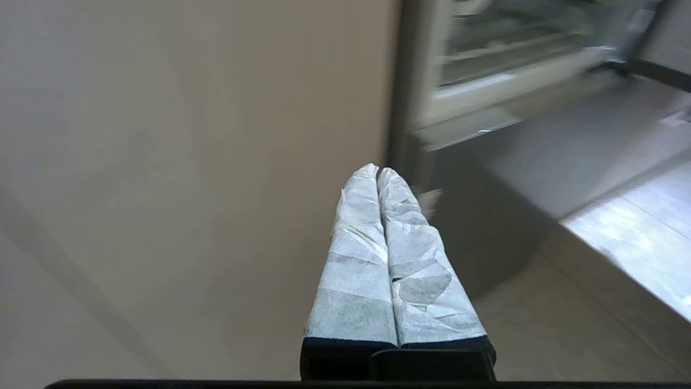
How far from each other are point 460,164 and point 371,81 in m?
0.226

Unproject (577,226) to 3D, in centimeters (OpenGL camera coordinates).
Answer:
(99.8, -13.3, -148.9)

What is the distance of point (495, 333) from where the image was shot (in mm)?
1141

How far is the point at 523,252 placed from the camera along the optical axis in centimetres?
114.6

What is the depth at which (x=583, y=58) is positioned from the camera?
2.434 feet

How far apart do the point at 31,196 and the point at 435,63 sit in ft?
1.809

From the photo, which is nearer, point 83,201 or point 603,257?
point 83,201

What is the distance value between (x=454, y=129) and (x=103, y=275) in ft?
1.947

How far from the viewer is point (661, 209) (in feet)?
5.104

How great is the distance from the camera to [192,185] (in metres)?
0.495

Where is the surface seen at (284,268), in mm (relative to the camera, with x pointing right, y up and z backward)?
(-116, -147, -718)

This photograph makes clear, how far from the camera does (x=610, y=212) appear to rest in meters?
1.544

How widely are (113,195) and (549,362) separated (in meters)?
1.237

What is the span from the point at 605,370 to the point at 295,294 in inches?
39.54

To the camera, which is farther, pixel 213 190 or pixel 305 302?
pixel 305 302

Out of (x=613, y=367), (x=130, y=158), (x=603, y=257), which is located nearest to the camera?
(x=130, y=158)

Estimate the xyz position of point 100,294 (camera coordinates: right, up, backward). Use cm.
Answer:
(-36.8, -15.2, -54.1)

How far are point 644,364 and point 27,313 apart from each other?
1.536 metres

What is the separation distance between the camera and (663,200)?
1.594 m

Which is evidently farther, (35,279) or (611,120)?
(611,120)

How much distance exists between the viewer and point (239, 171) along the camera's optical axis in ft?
1.705

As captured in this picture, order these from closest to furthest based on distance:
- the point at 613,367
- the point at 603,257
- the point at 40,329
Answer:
1. the point at 40,329
2. the point at 613,367
3. the point at 603,257

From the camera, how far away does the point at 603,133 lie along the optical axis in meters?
0.868
